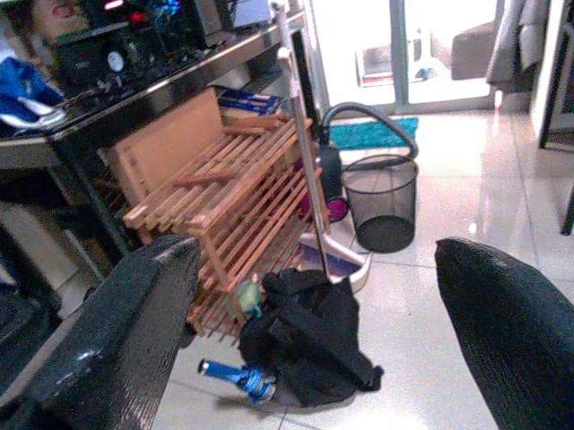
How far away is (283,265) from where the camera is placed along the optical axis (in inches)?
45.87

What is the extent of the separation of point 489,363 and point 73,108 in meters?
1.017

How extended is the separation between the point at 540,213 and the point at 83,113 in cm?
136.5

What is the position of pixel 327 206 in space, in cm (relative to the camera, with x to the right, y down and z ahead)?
(14.4, -3.2, 135.3)

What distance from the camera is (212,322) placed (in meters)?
1.112

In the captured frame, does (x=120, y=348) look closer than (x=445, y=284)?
Yes

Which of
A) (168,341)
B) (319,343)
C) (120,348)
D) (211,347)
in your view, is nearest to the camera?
(120,348)

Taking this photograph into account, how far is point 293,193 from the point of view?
44.09 inches

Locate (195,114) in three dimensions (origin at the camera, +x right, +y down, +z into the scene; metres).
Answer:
(-0.277, -0.299, 1.085)

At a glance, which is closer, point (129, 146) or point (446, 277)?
point (446, 277)

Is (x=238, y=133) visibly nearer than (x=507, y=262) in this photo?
No

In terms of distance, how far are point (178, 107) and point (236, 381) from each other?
72.5cm

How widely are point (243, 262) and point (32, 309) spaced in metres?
0.640

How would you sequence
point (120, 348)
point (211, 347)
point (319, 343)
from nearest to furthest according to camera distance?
point (120, 348), point (319, 343), point (211, 347)

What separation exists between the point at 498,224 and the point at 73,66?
4.690 feet

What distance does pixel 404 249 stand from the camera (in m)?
1.202

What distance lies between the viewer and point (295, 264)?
116.9 centimetres

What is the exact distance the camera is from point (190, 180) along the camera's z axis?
913 mm

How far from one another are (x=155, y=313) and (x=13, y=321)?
48.11 inches

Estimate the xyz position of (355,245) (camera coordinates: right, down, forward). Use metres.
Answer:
(0.233, 0.104, 1.279)

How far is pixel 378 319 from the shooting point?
100.7 centimetres

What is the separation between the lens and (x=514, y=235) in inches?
45.31

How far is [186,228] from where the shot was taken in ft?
2.585
